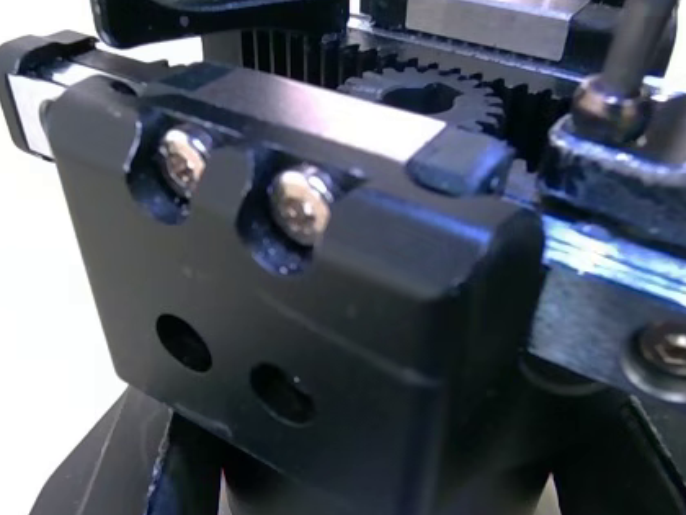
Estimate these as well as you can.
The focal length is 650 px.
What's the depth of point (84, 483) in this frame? Its depth is about 6.0 cm.
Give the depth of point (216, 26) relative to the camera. I'd estimate 6.6 cm.
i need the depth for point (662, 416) Looks like 6.6 cm.
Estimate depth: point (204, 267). About 4.9 cm from the camera.
